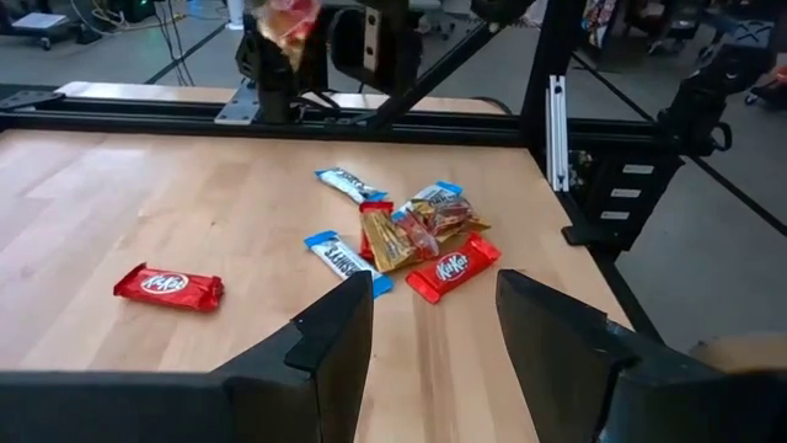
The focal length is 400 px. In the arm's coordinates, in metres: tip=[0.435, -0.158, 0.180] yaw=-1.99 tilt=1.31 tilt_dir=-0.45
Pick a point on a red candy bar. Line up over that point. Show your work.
Red candy bar: pixel (160, 287)
Spot straight below the gripper: below the picture
Gap right in the picture: about -0.189 m
Gap up in the picture: about 0.157 m
Picture right, in the arm's axes = (cos(yaw), sin(yaw)) = (cos(-1.99), sin(-1.99)) = (-0.407, -0.913)
Picture up, in the arm's axes = (-sin(yaw), cos(yaw)) = (0.913, -0.407)
Move = gap right * picture right + gap up * picture up = -0.189 * (-0.407, -0.913) + 0.157 * (0.913, -0.407) = (0.220, 0.109) m
Goal = tip + move = (0.435, -0.158) + (0.220, 0.109) = (0.655, -0.049) m
Length of the move = sqrt(0.220^2 + 0.109^2) = 0.246 m
Lined up before the move (within 0.02 m)? 0.246 >= 0.02, so no
